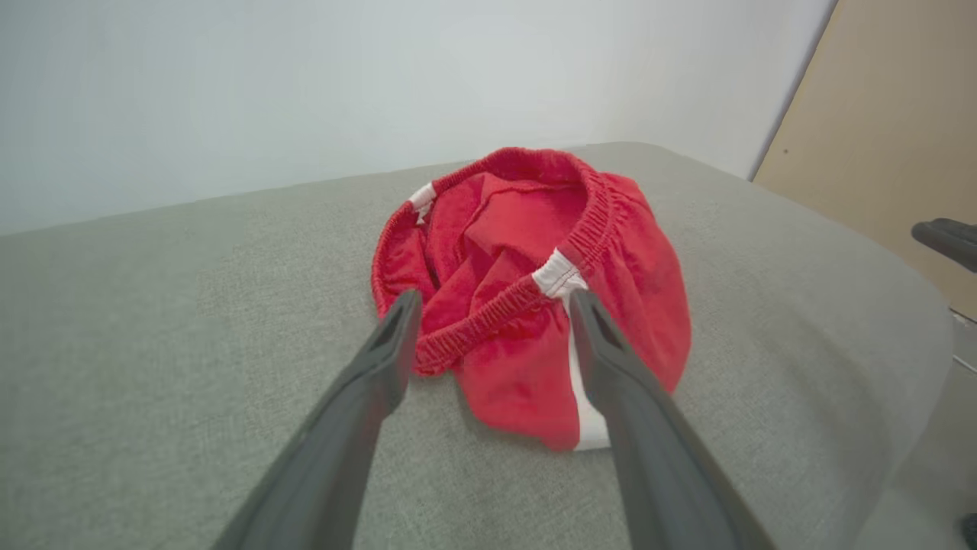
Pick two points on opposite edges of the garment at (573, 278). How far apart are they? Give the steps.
True size: about 14.7 cm
Edges: (422, 376), (658, 224)
Apparent size = sqrt((658 - 422)^2 + (376 - 224)^2) = 281 px
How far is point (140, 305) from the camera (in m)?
0.219
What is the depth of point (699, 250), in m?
0.349
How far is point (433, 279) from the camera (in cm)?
23.8
